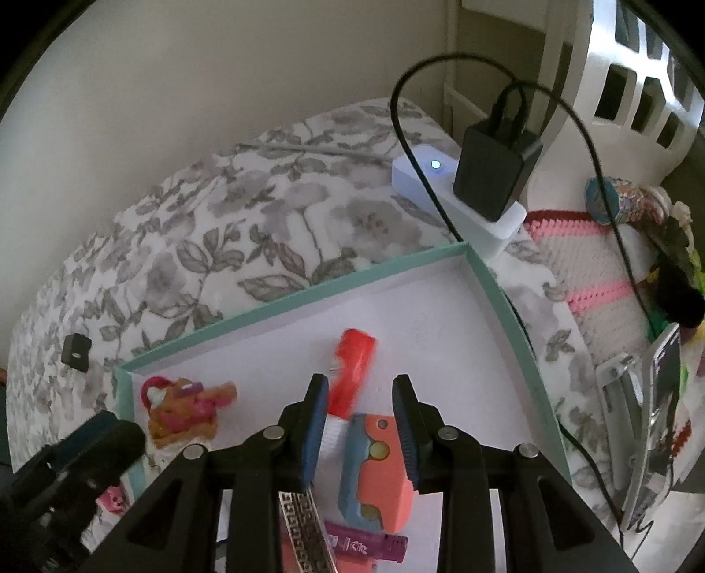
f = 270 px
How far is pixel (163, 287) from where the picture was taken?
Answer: 21.8 cm
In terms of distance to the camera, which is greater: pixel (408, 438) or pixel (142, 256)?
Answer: Pixel (142, 256)
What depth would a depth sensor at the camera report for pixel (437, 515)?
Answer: 12.8 cm
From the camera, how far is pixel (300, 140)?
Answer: 28.2 cm
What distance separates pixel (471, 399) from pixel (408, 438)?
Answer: 9.3 cm
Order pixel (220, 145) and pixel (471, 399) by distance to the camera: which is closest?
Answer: Pixel (471, 399)
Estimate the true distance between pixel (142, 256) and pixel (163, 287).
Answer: 7.9 cm
